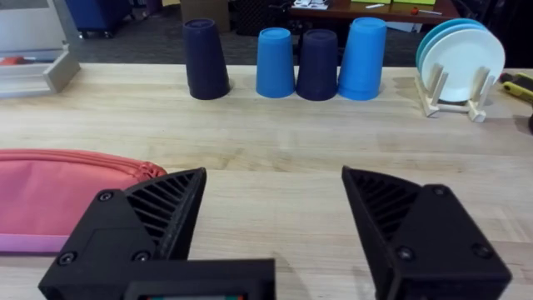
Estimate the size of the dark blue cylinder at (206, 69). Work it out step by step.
Actual size ≈ 13.1 cm
Edges: (196, 19), (212, 98)
Size in the image = sqrt((212 - 196)^2 + (98 - 19)^2) = 81 px
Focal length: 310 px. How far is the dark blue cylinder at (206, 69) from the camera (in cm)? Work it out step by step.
Depth = focal length * actual size / size in the image = 310 * 13.1 / 81 = 50.1 cm
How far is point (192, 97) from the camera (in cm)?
54.9
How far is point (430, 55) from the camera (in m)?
0.480
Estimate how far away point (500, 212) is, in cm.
34.7
